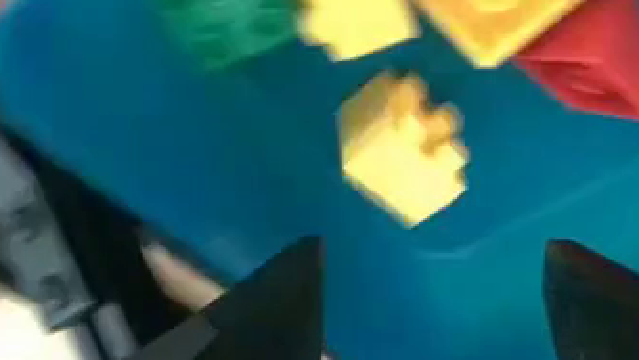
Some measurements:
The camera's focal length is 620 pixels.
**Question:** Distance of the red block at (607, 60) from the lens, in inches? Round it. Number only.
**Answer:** 6

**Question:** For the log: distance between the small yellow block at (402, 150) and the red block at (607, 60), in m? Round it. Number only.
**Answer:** 0.06

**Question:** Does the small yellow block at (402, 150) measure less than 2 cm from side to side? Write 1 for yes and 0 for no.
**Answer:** 0

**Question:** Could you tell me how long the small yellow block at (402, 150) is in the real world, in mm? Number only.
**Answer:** 44

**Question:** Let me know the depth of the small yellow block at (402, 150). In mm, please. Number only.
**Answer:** 170

